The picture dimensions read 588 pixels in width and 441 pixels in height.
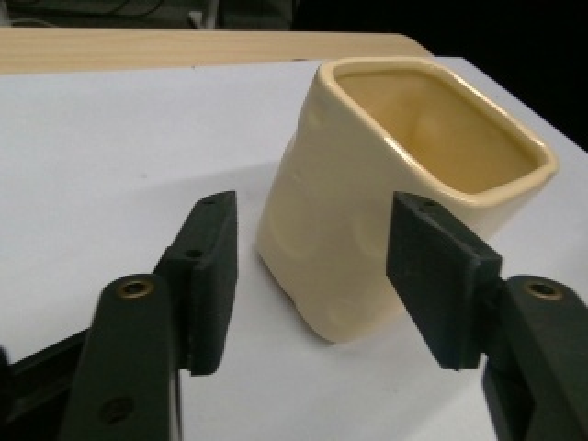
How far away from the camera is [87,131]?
23.7 cm

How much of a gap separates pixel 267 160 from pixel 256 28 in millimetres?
1679

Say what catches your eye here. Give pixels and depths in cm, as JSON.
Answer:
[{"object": "cup", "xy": [375, 212], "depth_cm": 13.9}]

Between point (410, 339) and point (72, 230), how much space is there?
183mm

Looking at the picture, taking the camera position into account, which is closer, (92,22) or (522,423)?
(522,423)

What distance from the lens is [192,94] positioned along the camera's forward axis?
293mm

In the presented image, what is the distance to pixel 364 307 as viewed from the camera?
0.548 feet

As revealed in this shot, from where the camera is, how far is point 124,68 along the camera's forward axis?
0.308 m

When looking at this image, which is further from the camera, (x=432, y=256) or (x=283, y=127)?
(x=283, y=127)

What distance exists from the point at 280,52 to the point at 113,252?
0.971ft

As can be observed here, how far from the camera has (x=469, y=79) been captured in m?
0.499

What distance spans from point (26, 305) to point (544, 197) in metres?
0.403

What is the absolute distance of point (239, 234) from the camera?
0.736ft

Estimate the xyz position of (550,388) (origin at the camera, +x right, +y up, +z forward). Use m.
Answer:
(0.036, -0.023, 0.056)

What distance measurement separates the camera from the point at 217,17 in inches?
65.91

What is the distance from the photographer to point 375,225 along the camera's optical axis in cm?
14.1

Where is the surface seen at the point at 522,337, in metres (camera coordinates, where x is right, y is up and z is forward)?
(0.037, -0.019, 0.065)

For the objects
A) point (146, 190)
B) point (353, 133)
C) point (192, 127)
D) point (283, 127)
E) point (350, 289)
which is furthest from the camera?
point (283, 127)
